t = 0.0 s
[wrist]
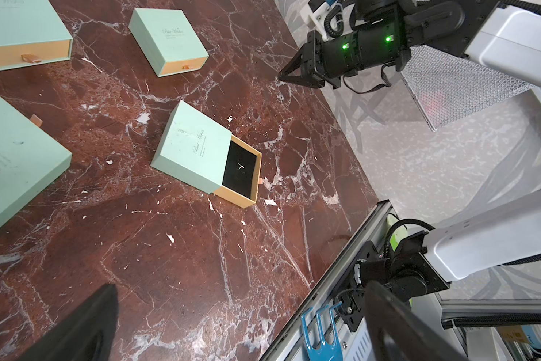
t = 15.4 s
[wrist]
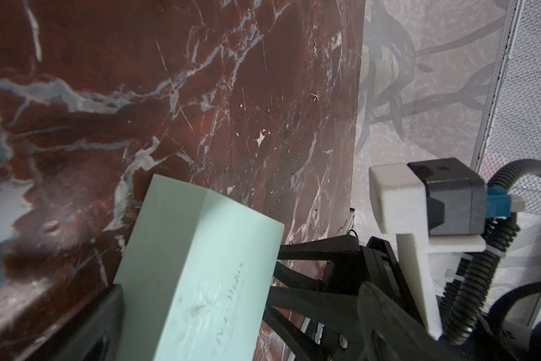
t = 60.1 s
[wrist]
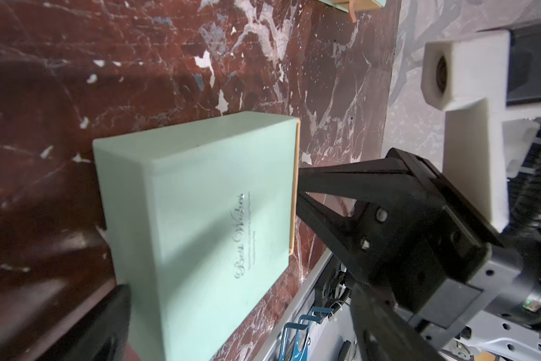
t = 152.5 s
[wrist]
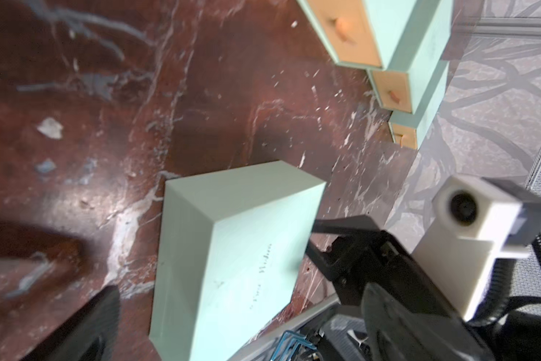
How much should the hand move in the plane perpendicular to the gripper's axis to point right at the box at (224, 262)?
0.007m to the left; 0.006m up
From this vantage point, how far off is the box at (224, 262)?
0.102m
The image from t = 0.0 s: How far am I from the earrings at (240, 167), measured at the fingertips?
0.297m
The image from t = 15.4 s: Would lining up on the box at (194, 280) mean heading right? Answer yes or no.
no
